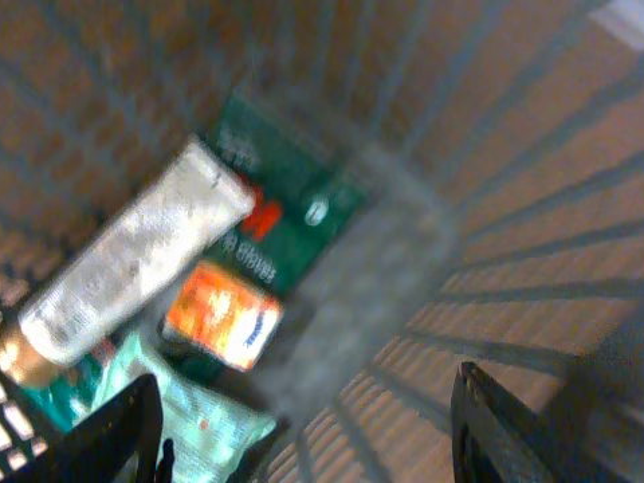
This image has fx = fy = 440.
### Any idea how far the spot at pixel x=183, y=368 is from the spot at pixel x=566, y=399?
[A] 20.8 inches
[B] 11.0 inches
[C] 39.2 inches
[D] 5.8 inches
[B]

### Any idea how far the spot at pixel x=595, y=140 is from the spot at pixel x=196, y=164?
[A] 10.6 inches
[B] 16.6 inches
[A]

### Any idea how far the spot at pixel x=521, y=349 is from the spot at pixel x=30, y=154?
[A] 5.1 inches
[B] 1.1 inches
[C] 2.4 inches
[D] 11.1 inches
[D]

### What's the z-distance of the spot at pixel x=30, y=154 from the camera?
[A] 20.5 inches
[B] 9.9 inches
[B]

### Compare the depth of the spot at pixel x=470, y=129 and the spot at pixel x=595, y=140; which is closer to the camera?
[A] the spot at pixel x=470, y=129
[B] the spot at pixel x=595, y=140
[B]

